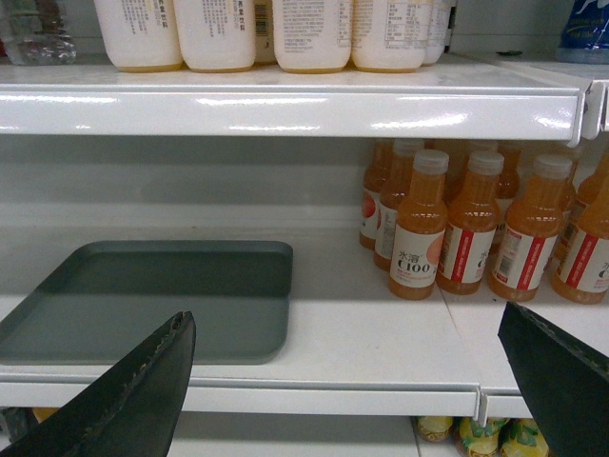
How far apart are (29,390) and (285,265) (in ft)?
1.09

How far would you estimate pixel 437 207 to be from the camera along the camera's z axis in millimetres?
462

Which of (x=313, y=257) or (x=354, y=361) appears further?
(x=313, y=257)

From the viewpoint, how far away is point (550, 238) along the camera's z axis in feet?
1.52

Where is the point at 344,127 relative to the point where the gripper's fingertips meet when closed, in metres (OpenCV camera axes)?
(0.013, -0.096, 0.152)

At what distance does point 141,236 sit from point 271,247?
23.3 cm

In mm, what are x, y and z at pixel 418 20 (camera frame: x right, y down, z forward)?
(81, -166, 290)

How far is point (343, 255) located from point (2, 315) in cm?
46.6

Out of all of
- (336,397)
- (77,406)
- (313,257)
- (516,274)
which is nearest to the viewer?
(77,406)

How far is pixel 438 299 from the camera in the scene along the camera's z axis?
51.4 centimetres

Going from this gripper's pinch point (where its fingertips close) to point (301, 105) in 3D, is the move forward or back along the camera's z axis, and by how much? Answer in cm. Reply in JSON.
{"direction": "forward", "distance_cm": 14.7}

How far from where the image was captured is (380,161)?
56.5cm

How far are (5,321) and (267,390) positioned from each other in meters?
0.34

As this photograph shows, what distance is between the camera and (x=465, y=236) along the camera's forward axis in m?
0.48

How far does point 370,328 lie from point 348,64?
298 millimetres

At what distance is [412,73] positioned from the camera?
1.028ft

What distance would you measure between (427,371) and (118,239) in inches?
20.80

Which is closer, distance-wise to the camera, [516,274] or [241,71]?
[241,71]

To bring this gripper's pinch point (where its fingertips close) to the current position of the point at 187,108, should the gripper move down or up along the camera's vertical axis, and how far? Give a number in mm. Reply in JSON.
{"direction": "up", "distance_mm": 107}

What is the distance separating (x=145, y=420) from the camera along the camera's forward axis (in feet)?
0.25

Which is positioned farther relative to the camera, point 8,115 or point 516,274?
point 516,274

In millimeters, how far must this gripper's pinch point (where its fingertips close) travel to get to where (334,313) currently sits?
395

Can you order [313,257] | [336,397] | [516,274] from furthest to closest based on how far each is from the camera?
1. [313,257]
2. [516,274]
3. [336,397]

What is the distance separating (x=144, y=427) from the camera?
0.249ft

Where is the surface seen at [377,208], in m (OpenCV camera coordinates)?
(0.098, -0.042, 0.572)

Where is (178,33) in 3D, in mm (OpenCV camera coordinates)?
(-109, -166, 309)

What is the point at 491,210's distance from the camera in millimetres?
472
